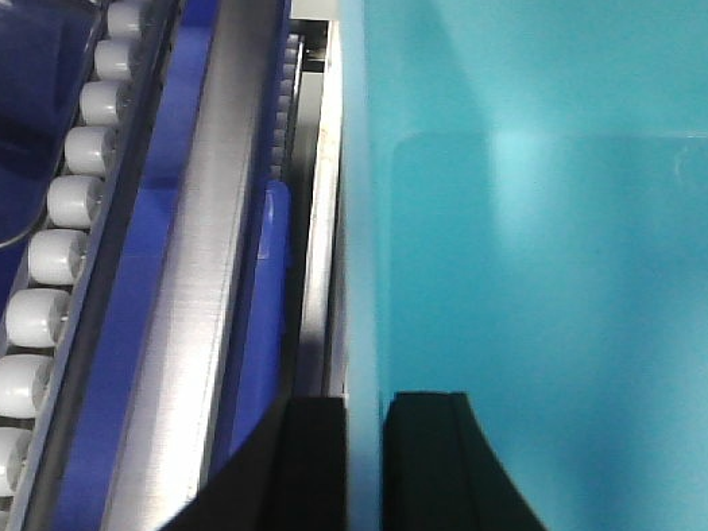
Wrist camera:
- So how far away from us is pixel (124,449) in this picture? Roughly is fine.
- 0.28 m
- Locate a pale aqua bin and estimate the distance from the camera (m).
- (588,293), 0.20 m
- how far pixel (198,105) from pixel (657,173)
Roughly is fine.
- 0.25 m
